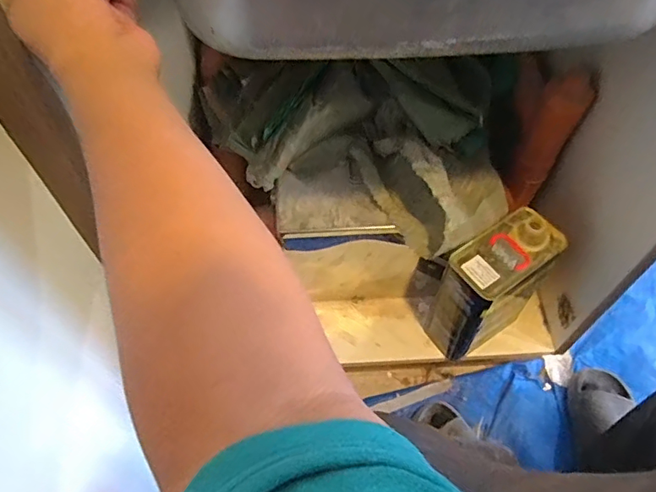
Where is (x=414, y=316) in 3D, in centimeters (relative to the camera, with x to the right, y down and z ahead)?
(16.0, 13.1, 96.3)

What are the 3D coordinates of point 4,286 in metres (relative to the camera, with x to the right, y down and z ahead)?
(-0.260, 0.032, 0.419)

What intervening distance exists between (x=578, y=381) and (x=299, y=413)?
0.948 metres

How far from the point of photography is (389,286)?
101.8 cm

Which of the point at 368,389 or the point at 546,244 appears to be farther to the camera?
the point at 368,389

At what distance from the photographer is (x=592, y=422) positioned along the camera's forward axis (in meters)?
0.914

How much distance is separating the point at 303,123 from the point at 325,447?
0.678 metres

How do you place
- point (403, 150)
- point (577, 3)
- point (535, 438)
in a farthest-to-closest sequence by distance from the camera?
1. point (535, 438)
2. point (403, 150)
3. point (577, 3)

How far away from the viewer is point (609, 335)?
1039 millimetres

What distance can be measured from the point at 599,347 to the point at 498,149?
474 mm

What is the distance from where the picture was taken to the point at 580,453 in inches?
35.85

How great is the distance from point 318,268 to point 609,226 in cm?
49.8

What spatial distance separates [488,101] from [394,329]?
42.3 centimetres

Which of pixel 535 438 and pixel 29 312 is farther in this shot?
pixel 535 438

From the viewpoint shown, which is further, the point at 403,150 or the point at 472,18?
the point at 403,150

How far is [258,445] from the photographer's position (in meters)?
0.178

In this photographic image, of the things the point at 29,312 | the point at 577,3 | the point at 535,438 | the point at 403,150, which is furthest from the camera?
the point at 535,438

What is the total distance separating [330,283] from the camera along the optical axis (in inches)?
39.81

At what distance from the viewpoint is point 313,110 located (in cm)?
80.1

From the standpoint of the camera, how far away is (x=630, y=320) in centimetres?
105.6

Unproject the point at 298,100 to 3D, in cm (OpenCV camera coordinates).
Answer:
(-4.5, -22.3, 79.5)

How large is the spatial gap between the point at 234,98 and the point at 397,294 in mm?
467

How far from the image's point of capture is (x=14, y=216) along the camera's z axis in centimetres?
44.0
